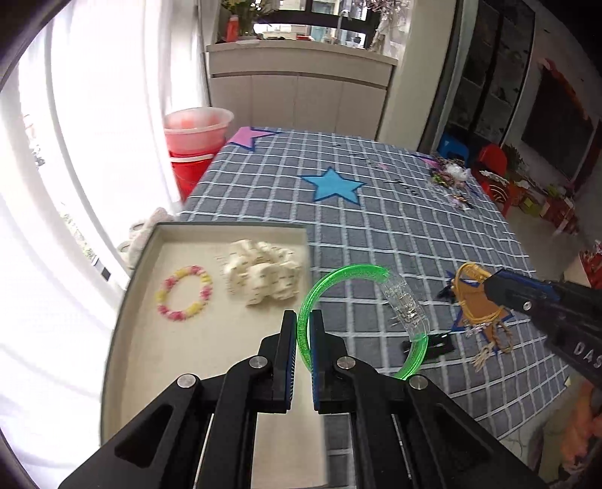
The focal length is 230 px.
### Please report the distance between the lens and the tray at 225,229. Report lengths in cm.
28.8 centimetres

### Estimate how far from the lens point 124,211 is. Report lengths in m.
0.670 metres

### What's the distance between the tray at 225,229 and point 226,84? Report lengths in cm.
139.5 centimetres

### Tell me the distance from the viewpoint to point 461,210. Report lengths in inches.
17.3 inches

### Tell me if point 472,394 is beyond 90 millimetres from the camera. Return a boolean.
True

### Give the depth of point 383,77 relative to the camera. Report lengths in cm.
107.8 centimetres

